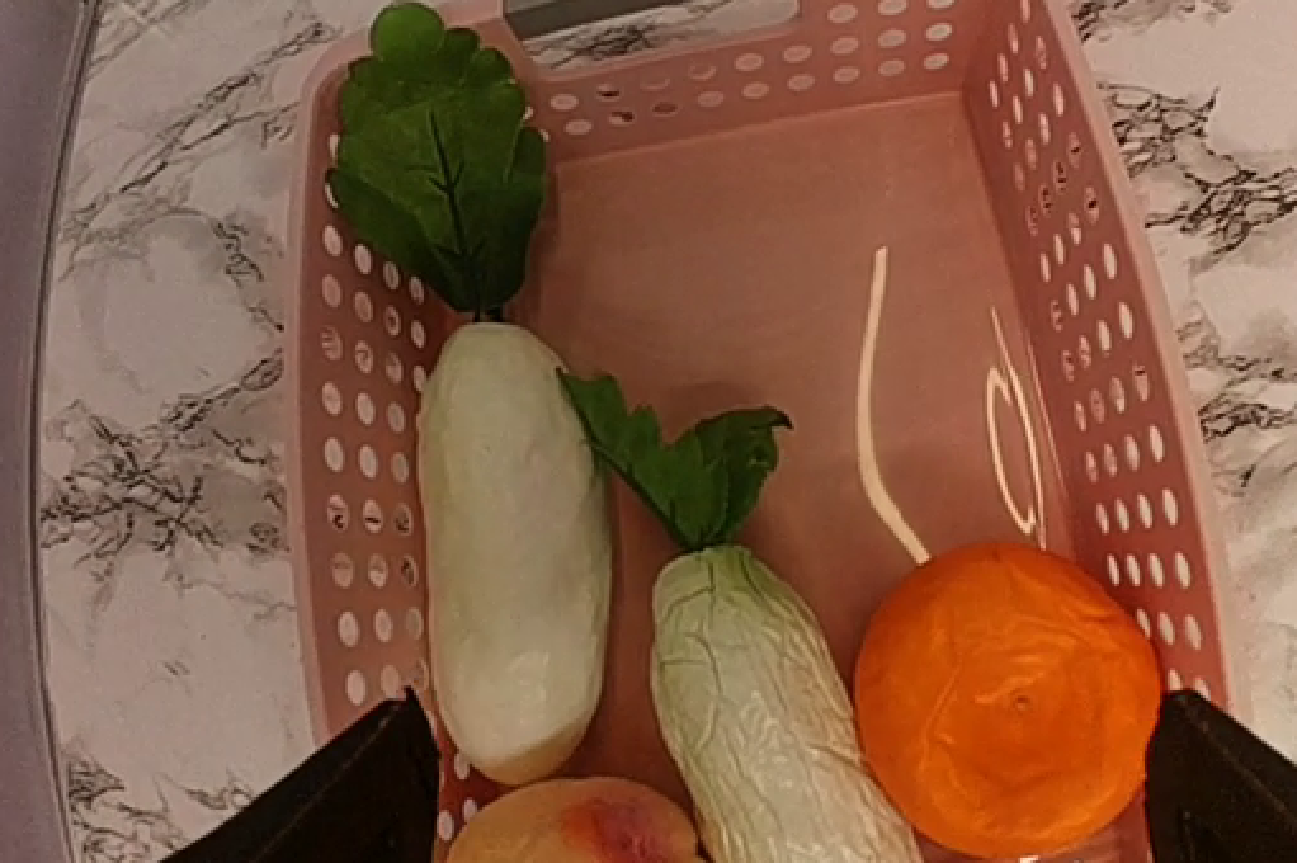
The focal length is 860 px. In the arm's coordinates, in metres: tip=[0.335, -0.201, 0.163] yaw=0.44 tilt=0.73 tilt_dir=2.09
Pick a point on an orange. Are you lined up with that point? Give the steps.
Orange: pixel (1003, 676)
Going straight down, the gripper lands at: (823, 657)
Gap right in the picture: about 0.042 m
Gap up in the picture: about -0.005 m
Picture right, in the arm's axes = (cos(yaw), sin(yaw)) = (cos(0.44), sin(0.44)) = (0.905, 0.426)
Picture up, in the arm's axes = (-sin(yaw), cos(yaw)) = (-0.426, 0.905)
Move = gap right * picture right + gap up * picture up = 0.042 * (0.905, 0.426) + (-0.005) * (-0.426, 0.905) = (0.040, 0.013) m
Goal = tip + move = (0.335, -0.201) + (0.040, 0.013) = (0.375, -0.188) m
Length of the move = sqrt(0.040^2 + 0.013^2) = 0.042 m
Lined up (within 0.02 m)? 0.042 >= 0.02, so no
